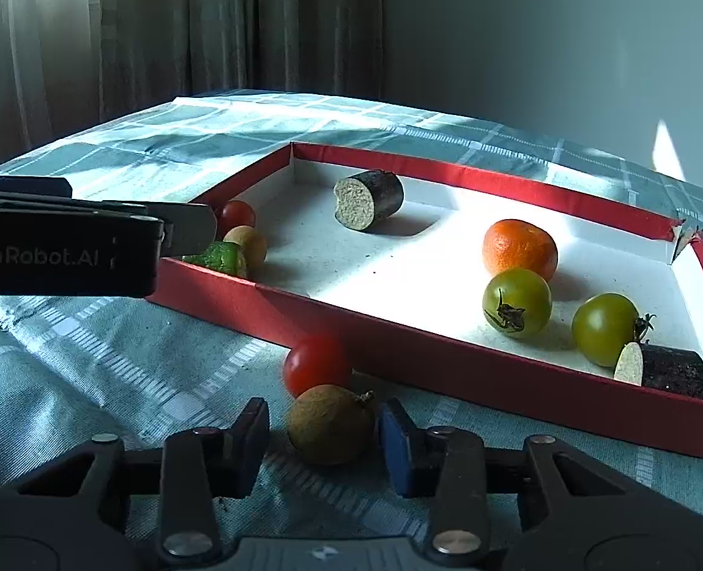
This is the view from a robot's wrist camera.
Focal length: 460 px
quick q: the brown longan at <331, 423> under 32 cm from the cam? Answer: Yes.
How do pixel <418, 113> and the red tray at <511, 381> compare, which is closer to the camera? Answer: red tray at <511, 381>
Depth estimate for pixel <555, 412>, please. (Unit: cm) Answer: 16.2
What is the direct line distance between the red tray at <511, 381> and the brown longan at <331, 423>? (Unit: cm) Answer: 7.4
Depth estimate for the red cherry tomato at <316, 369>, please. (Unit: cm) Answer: 16.6
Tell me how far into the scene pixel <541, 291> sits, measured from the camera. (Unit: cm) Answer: 19.9
